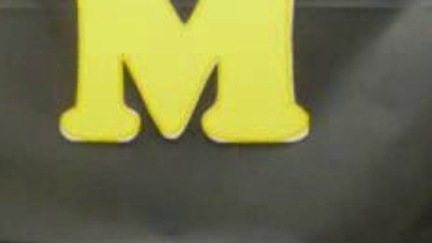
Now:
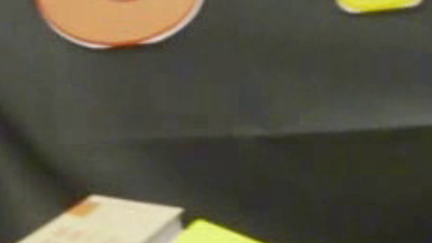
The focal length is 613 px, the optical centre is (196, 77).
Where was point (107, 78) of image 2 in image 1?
out of view
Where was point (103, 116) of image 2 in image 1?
out of view
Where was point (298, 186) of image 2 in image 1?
out of view
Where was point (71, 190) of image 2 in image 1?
out of view
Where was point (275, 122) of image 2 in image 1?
out of view
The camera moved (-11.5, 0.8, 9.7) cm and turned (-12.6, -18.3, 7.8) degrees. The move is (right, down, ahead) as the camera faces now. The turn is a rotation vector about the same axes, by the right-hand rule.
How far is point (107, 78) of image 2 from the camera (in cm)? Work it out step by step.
In image 1: out of view, so can't triangulate
Depth ≈ 93.3 cm
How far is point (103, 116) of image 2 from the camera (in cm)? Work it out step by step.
In image 1: out of view, so can't triangulate
Depth ≈ 94.6 cm
